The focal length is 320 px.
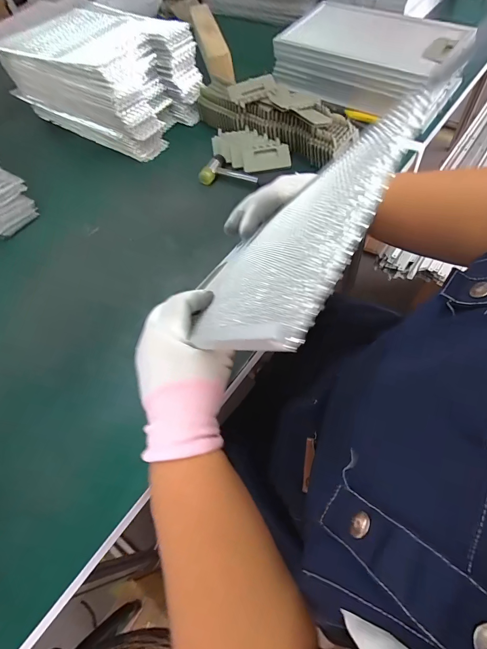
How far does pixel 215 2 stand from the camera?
927mm

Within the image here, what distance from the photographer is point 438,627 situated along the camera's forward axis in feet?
0.361

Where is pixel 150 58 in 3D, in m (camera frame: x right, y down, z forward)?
(-0.155, -0.461, 0.616)

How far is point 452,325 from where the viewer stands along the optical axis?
21.0cm

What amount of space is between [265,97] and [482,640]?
71.1cm

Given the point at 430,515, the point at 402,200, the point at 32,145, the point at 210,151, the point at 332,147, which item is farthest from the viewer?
the point at 32,145

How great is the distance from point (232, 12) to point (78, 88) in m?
0.595

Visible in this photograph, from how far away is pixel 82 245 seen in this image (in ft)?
1.955

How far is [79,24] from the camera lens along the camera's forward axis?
65.3cm

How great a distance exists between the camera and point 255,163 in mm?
604

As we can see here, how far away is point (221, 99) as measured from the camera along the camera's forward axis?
64.5 centimetres

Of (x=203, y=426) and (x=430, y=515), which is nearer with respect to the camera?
(x=430, y=515)

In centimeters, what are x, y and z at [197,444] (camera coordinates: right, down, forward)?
(-3.1, 8.8, 23.4)

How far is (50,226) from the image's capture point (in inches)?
24.07

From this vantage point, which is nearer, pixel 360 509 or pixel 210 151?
pixel 360 509

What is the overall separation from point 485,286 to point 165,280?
1.362ft

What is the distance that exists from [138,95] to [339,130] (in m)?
0.349

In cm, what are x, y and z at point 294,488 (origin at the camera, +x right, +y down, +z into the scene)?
(6.4, 19.9, 37.0)

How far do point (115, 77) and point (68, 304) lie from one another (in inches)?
14.47

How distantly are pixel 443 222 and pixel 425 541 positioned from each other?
13.21 inches

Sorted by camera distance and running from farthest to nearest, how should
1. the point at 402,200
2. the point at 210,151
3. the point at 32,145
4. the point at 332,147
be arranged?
the point at 32,145 > the point at 210,151 > the point at 332,147 > the point at 402,200

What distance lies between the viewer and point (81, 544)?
498 millimetres

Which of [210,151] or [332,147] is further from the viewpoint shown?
[210,151]
